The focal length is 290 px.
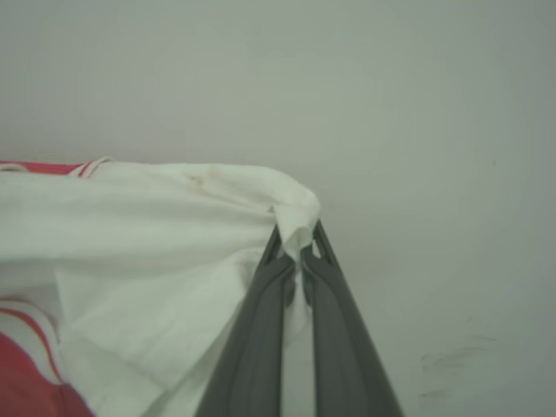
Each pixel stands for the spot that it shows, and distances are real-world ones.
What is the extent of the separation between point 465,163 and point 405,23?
0.123m

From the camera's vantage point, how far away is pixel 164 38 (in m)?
0.208

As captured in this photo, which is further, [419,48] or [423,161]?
[423,161]

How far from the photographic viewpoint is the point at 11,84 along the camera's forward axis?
0.724 feet

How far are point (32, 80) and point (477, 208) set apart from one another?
38.2 centimetres

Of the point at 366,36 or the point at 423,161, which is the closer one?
the point at 366,36

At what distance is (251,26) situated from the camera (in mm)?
204

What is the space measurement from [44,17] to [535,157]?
40.2 cm

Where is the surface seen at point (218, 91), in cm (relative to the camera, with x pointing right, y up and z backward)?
(-4.6, 9.1, -22.1)

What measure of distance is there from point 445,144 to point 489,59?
6.9 centimetres

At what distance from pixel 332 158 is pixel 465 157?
11.4 cm

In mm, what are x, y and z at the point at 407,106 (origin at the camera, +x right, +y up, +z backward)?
(104, 82, -218)

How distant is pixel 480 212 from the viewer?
243 mm

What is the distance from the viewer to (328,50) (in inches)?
8.16

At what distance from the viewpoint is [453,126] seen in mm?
221

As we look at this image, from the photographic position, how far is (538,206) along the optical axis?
9.31 inches

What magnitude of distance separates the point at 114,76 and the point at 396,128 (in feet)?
0.735

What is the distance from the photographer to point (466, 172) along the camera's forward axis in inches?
9.17

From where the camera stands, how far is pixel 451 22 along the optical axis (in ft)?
0.640

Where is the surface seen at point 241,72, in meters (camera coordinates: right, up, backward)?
(-0.028, 0.104, -0.216)
